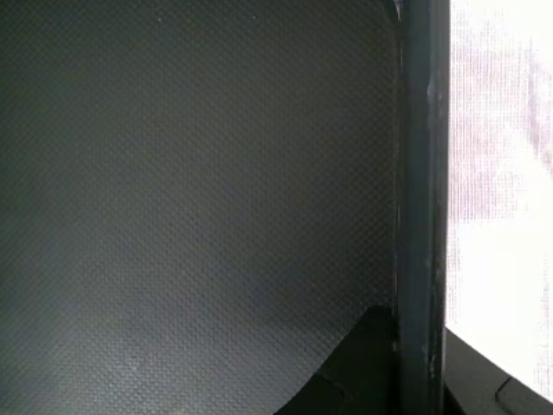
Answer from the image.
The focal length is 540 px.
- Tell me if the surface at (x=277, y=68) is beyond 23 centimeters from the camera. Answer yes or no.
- no
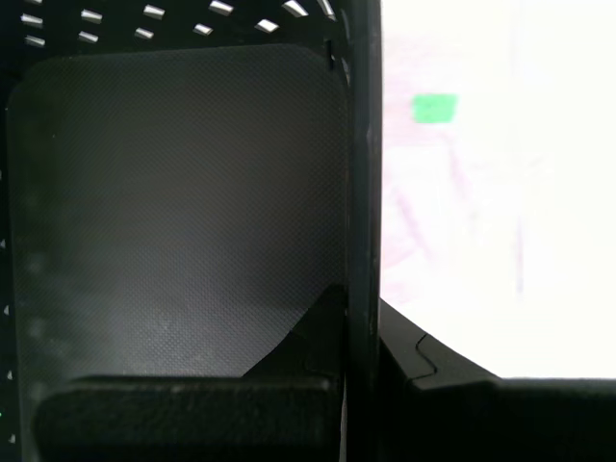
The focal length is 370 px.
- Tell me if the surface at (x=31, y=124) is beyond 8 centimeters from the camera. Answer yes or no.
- yes
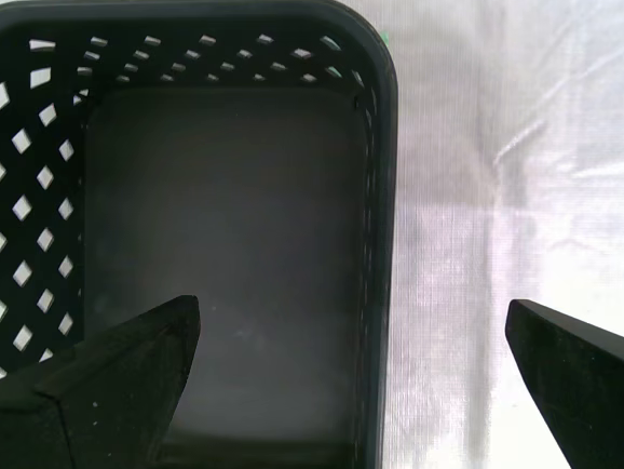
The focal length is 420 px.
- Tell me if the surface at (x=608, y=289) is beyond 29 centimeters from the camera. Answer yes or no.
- no
